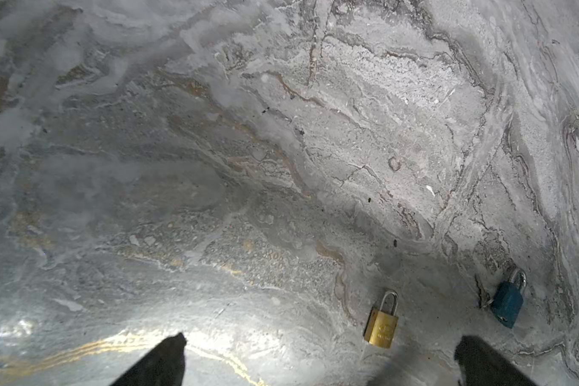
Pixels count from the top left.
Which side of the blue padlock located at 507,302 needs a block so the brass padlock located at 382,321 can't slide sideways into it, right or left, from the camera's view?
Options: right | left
left

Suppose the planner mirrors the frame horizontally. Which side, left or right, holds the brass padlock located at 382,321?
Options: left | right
left

